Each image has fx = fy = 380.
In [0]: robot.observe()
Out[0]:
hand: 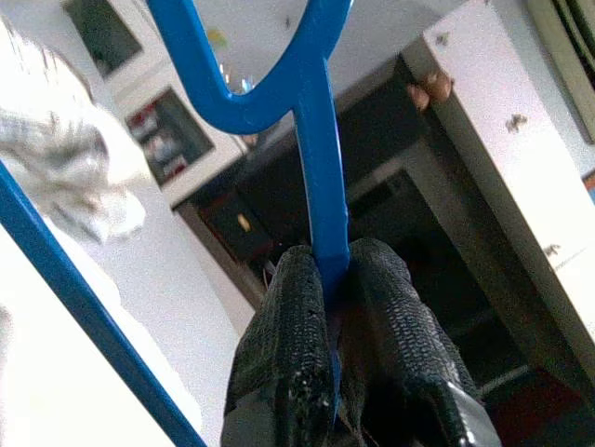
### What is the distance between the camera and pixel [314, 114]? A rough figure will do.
Approximately 8 cm.

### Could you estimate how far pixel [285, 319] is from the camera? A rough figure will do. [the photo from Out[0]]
Approximately 6 cm.

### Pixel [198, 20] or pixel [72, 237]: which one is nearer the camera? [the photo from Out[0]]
Pixel [198, 20].

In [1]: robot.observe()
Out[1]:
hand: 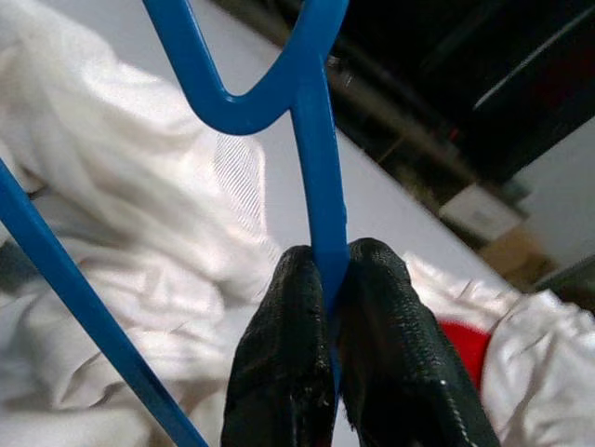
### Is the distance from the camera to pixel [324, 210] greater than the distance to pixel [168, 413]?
Nope.

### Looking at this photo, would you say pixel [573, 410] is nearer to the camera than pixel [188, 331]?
Nope.

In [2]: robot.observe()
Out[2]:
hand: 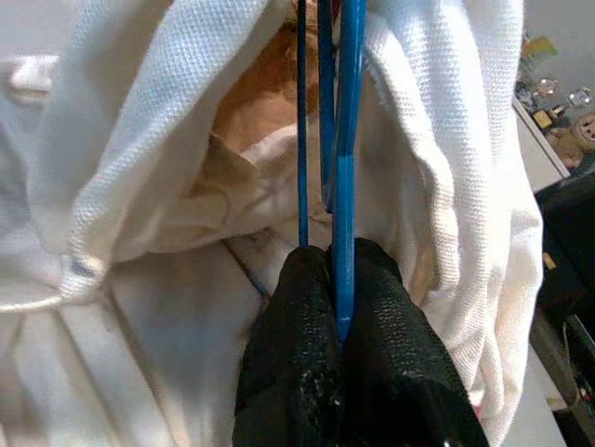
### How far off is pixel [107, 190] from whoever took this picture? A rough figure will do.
Approximately 9 cm.

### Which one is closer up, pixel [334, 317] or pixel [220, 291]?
Pixel [334, 317].

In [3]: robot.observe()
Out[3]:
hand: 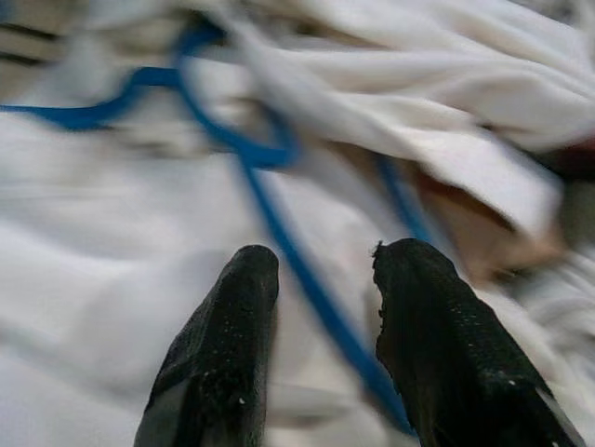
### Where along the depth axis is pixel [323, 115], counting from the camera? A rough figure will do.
Approximately 13 cm.

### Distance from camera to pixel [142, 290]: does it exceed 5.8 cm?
Yep.

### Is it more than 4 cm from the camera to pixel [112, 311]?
Yep.

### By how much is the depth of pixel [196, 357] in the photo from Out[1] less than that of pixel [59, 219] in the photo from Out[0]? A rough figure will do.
24 cm.

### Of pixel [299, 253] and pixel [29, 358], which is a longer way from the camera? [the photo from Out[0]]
Pixel [29, 358].

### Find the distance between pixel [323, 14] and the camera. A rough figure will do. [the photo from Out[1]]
Approximately 7 cm.

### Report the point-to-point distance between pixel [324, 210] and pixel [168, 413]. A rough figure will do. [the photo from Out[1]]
Approximately 9 cm.

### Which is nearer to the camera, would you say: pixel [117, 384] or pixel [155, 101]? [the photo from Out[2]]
Pixel [155, 101].

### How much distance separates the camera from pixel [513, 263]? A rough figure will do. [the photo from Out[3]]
Approximately 16 cm.

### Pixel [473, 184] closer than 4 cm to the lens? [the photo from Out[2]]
Nope.

